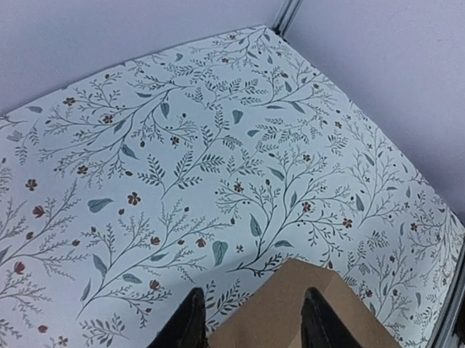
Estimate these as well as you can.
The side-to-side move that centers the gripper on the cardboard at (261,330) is 0.6 centimeters right.
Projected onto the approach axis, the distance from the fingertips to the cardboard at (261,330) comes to 6.7 centimeters.
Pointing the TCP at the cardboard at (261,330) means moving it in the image down.
